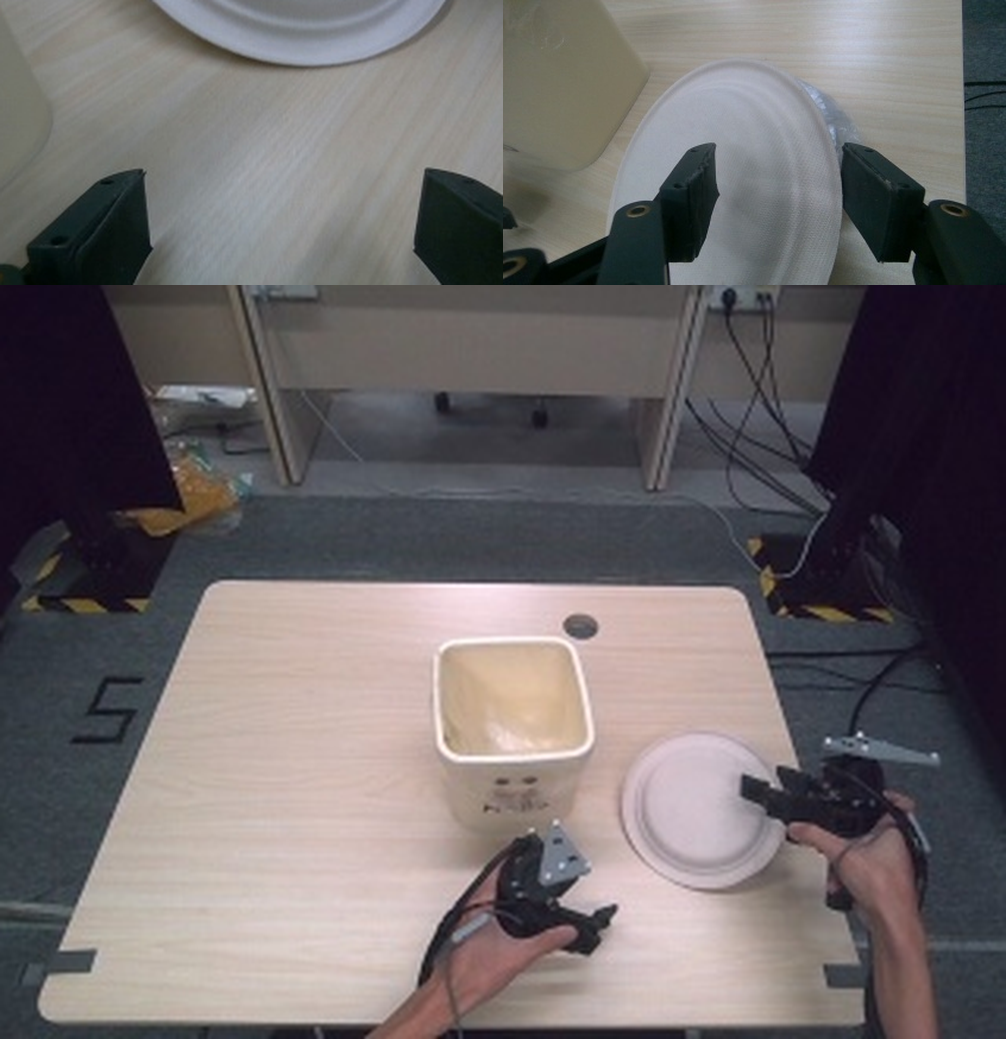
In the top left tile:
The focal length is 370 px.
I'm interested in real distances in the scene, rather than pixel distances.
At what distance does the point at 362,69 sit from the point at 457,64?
0.158 ft

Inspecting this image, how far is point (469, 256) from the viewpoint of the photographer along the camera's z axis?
73mm

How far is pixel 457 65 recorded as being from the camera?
0.571 feet

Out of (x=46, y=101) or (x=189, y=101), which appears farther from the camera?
(x=189, y=101)

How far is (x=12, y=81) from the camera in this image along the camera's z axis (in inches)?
4.13

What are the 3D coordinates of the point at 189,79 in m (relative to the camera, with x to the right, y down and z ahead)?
(-0.026, -0.026, 0.158)

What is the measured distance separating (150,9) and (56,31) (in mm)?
44

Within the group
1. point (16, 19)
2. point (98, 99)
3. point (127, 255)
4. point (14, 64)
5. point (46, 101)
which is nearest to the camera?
point (127, 255)

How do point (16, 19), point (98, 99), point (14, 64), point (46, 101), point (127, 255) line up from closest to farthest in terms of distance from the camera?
point (127, 255)
point (14, 64)
point (46, 101)
point (98, 99)
point (16, 19)

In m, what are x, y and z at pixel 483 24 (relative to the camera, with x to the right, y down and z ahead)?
(0.121, -0.061, 0.194)

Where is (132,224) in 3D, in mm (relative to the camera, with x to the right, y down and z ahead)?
(-26, 18, 79)

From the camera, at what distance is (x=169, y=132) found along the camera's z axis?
0.141 meters

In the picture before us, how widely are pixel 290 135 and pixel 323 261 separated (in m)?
0.050

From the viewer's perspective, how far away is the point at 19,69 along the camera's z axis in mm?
110

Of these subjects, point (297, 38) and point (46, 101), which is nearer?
point (46, 101)

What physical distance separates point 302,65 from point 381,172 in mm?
60

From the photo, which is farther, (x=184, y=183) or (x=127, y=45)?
(x=127, y=45)

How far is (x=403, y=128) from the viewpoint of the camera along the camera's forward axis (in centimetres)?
15.0

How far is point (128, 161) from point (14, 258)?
0.150 ft

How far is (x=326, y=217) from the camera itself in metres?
0.125

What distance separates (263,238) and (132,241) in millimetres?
51

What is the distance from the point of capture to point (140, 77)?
157 millimetres

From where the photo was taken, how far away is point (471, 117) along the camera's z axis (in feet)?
0.510
